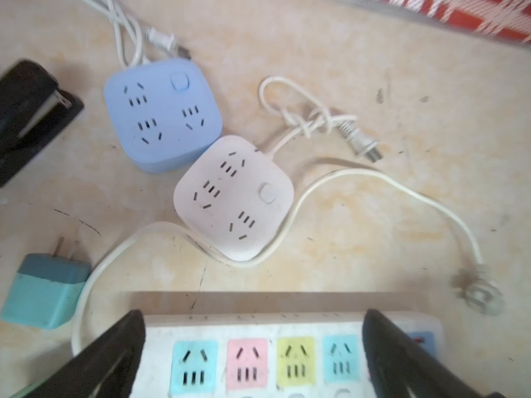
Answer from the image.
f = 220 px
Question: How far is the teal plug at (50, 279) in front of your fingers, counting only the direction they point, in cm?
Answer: ~6.7cm.

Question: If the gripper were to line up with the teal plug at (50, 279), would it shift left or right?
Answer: Left.

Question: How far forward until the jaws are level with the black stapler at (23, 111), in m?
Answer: ~0.134m.

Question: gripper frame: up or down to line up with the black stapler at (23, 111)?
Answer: Up.

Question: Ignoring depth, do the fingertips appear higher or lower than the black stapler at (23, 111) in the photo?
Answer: Lower.

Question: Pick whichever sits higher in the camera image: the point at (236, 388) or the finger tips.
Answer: The finger tips.

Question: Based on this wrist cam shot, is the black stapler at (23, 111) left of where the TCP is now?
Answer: Yes.

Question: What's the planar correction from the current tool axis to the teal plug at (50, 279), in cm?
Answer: Left by 15.4cm; down by 4.3cm.

